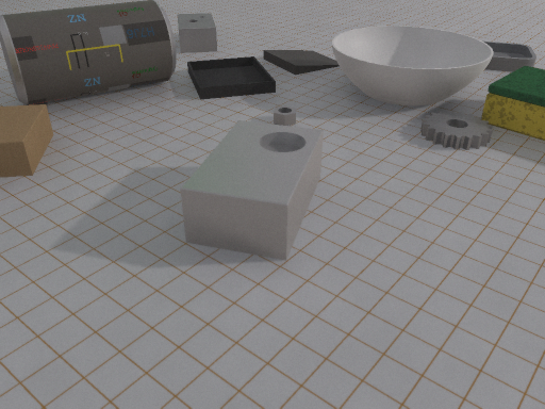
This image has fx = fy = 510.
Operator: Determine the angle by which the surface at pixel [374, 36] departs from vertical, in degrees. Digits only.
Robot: 22
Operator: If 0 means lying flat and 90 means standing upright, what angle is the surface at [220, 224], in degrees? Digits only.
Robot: 90
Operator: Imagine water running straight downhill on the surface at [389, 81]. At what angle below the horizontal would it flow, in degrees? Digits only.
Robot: 60
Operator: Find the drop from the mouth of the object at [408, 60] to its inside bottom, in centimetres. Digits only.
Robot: 3
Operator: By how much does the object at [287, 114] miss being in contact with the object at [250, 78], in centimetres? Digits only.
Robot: 5
